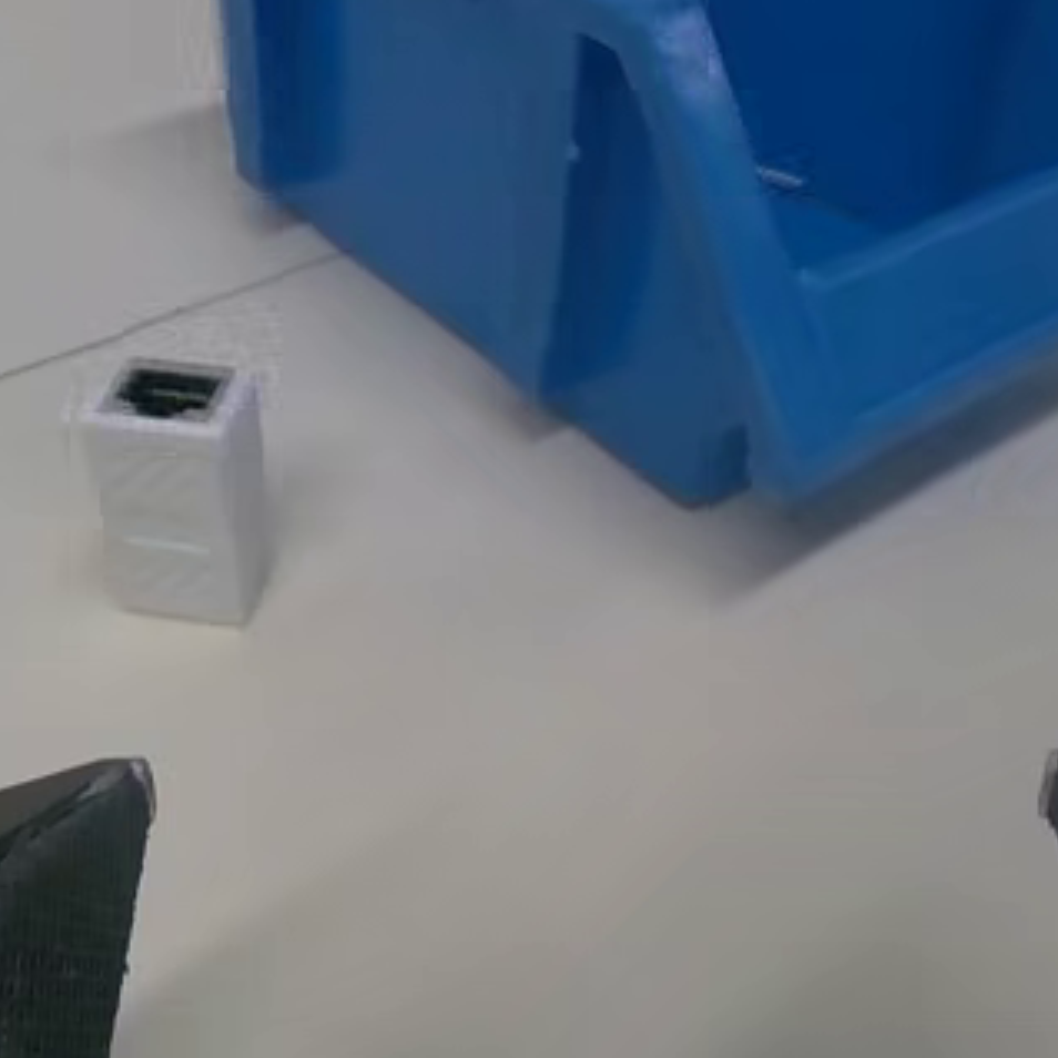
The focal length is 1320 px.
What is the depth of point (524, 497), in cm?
21.9
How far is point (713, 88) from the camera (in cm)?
17.0
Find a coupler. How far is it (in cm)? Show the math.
Position in the image: (174, 490)
Edge pixels: (165, 359), (178, 618)
Size in pixels = sqrt((178 - 165)**2 + (618 - 359)**2) = 259 px
Real size ~ 3.8 cm
Distance from the camera = focal length * real size / size in pixels = 1320 * 3.8 / 259 = 19.4 cm
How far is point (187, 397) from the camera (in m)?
0.179
